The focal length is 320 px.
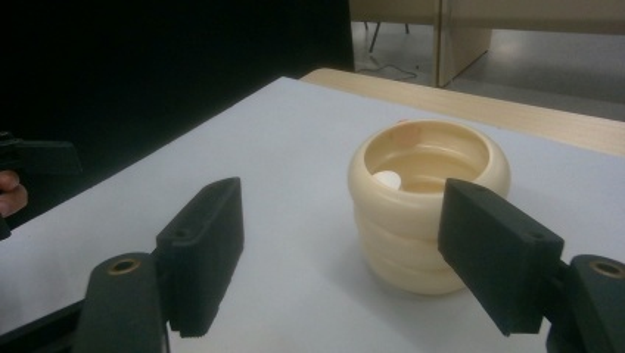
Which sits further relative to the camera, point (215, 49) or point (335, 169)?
point (215, 49)

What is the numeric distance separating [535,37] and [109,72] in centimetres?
238.2

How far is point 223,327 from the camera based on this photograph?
0.836ft

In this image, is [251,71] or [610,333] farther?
[251,71]

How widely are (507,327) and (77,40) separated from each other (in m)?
0.844

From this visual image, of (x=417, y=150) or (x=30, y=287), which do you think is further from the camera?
(x=30, y=287)

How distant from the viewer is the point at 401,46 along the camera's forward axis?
7.362ft

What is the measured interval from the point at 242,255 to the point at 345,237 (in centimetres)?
10.0

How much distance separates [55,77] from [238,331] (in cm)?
68.7

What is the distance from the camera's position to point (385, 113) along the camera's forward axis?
44.5 cm

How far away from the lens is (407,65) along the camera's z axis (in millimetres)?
2007

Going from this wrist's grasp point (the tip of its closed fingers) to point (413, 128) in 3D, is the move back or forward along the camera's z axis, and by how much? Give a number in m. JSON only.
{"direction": "forward", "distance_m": 0.132}

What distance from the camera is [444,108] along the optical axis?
1.520 ft

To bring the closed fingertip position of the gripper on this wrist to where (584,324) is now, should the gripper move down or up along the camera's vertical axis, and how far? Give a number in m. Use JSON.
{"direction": "down", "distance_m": 0.019}

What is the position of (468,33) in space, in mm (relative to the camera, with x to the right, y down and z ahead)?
(856, -787, 1746)

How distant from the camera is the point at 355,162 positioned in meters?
0.221

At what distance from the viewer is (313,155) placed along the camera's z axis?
405 mm

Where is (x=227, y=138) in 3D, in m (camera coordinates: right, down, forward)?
(-0.126, -0.056, 0.481)

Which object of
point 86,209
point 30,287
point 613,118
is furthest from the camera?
point 613,118

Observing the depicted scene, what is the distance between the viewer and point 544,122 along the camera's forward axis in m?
0.395

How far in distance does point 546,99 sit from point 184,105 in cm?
163.8

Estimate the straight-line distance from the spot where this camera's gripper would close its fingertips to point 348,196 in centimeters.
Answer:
22.9

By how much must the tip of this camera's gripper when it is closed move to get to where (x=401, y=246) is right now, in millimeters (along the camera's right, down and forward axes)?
(49, 39, 93)

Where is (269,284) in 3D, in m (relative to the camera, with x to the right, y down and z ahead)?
(-0.037, 0.094, 0.277)

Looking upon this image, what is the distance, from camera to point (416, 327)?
0.225 meters

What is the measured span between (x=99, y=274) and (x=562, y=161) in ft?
1.267

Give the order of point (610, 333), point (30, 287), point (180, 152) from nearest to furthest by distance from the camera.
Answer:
point (610, 333)
point (30, 287)
point (180, 152)
